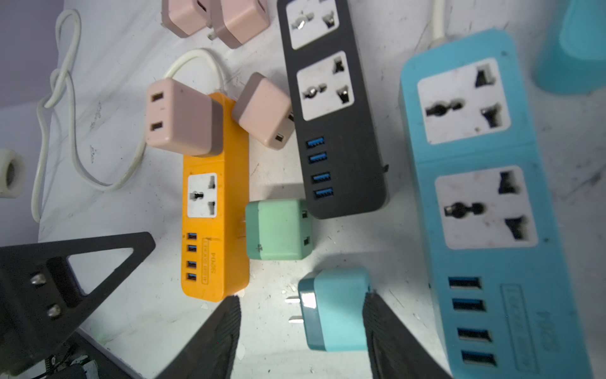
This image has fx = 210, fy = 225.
From the camera's angle, does the teal plug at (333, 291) head right if it's pushed at the orange socket strip?
a) yes
b) no
b)
Dragging the mouse pointer from the teal plug to the orange socket strip in this image, which way would it move, right or left?
a) left
b) right
a)
